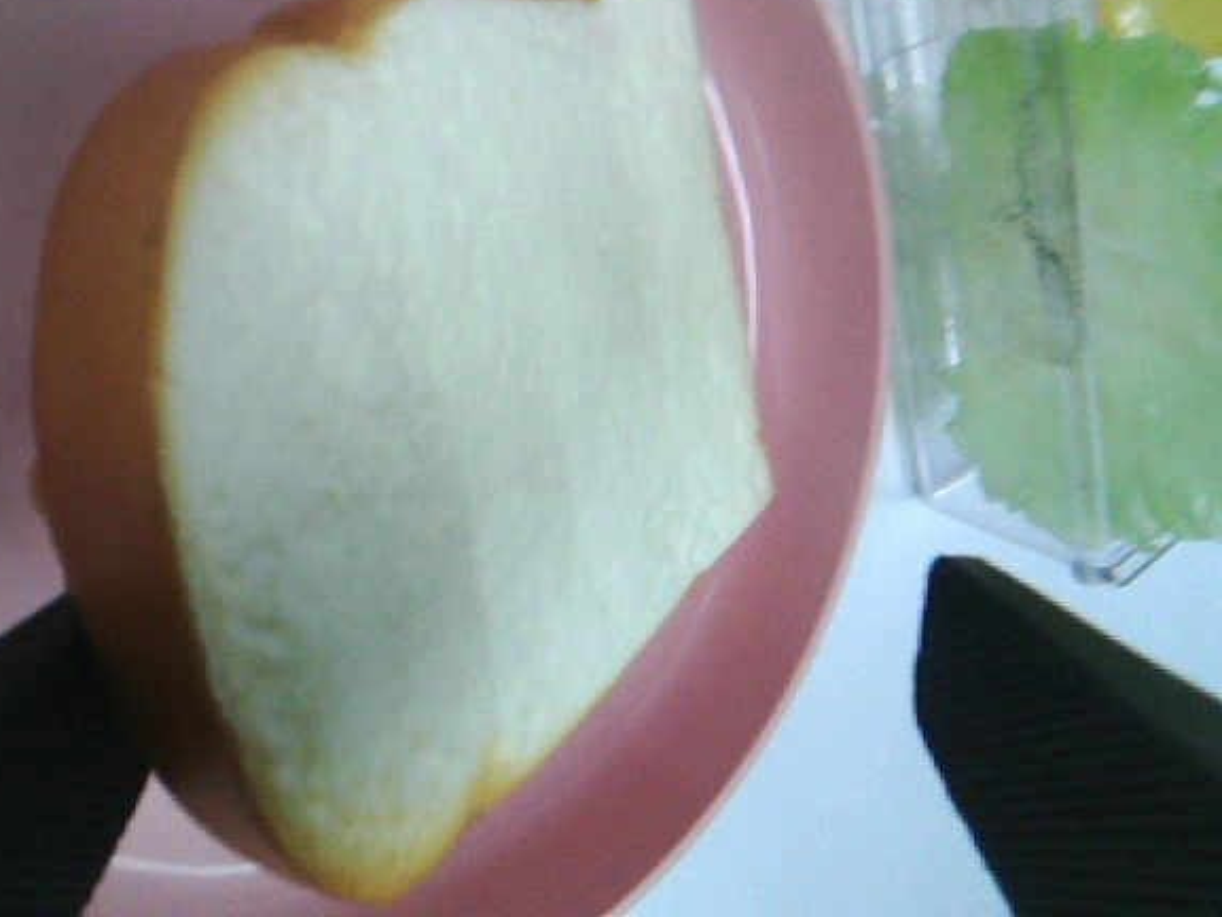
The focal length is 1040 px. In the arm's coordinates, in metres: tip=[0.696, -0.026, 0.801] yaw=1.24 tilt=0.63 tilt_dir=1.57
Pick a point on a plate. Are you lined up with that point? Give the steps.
Plate: at (15, 11)
Where the gripper would land if lowered vertically: (316, 499)
Offset right in the picture ≈ -0.040 m
Offset up in the picture ≈ 0.072 m
Picture right, in the arm's axes = (cos(yaw), sin(yaw)) = (cos(1.24), sin(1.24)) = (0.325, 0.946)
Picture up, in the arm's axes = (-sin(yaw), cos(yaw)) = (-0.946, 0.325)
Move = offset right × picture right + offset up × picture up = -0.040 × (0.325, 0.946) + 0.072 × (-0.946, 0.325) = (-0.081, -0.014) m
Goal = tip + move = (0.696, -0.026) + (-0.081, -0.014) = (0.615, -0.040) m
Distance to move = √((-0.081)² + (-0.014)²) = 0.082 m
Lined up (within 0.02 m)? 0.082 ≥ 0.02, so no
